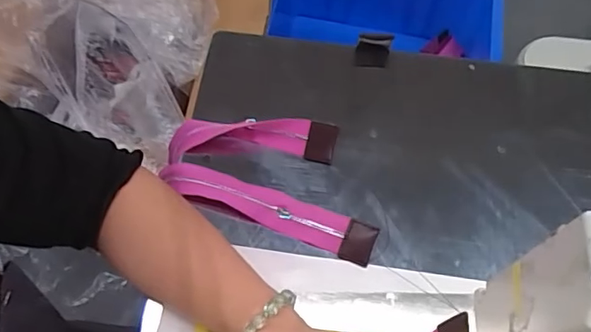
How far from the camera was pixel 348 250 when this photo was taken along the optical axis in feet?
1.467

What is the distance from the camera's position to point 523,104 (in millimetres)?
522

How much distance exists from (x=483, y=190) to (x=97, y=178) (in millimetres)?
335

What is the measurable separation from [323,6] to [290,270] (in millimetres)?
683

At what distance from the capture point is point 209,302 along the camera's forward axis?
1.198 feet

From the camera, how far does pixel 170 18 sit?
73.1 centimetres

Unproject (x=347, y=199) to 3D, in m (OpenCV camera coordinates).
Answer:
(0.046, 0.030, 0.475)

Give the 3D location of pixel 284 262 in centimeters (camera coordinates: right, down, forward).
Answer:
(-0.9, 8.1, 44.4)

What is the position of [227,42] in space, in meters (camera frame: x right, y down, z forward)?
(-0.070, -0.126, 0.544)

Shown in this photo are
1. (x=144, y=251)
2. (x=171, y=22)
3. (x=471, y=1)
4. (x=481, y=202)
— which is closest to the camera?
(x=144, y=251)

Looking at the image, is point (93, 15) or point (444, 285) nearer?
point (444, 285)

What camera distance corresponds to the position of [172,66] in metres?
0.724

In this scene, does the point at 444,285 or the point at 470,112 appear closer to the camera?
the point at 444,285

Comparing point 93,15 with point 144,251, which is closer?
point 144,251

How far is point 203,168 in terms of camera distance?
47.7cm

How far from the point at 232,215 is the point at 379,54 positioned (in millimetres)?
234

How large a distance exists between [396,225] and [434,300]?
0.071 metres

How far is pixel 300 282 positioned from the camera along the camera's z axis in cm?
43.6

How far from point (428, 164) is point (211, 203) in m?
0.206

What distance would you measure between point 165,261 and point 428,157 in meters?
0.264

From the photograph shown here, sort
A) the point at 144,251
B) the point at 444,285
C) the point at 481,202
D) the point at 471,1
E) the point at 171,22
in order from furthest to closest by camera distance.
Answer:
the point at 471,1 > the point at 171,22 > the point at 481,202 > the point at 444,285 > the point at 144,251

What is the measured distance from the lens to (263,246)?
1.471 feet

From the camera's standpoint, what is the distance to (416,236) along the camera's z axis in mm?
460
